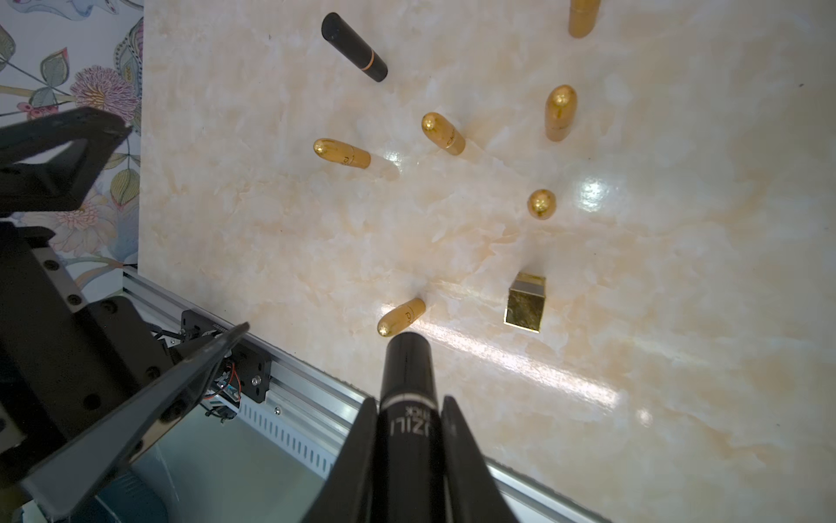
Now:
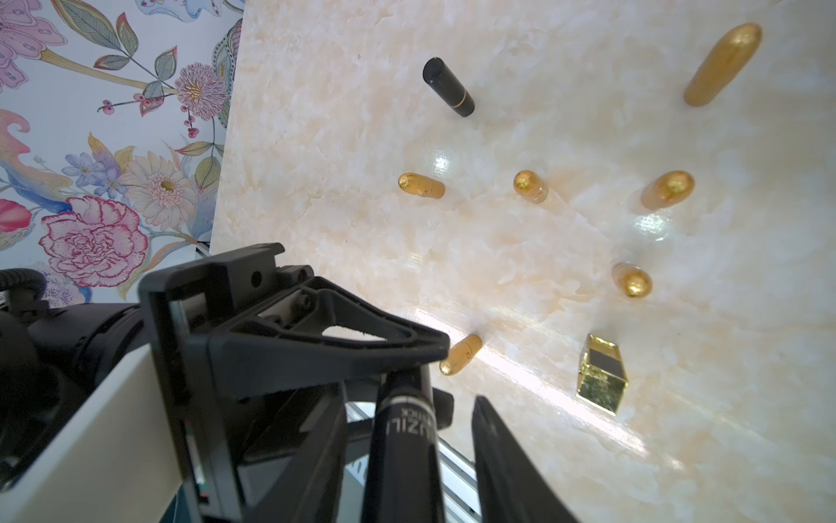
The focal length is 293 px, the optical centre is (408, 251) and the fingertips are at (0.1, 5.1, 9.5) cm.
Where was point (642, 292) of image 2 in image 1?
[547, 207]
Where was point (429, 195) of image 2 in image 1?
[352, 163]
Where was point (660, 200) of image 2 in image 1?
[554, 120]
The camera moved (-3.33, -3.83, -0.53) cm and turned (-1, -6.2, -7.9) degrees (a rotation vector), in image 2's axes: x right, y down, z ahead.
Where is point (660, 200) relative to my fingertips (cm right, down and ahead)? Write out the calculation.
Same point in image 1: (554, 120)
Lens distortion: small, but non-square pixels can throw off triangulation
Depth by eye ≈ 19.3 cm
Right of the camera ≈ 16.7 cm
Down from the camera ≈ -3.1 cm
Offset = (right, down, depth) − fingertips = (16.7, -3.1, 19.3) − (0.1, 5.1, 9.5) = (16.6, -8.2, 9.8) cm
Between the fingers? no
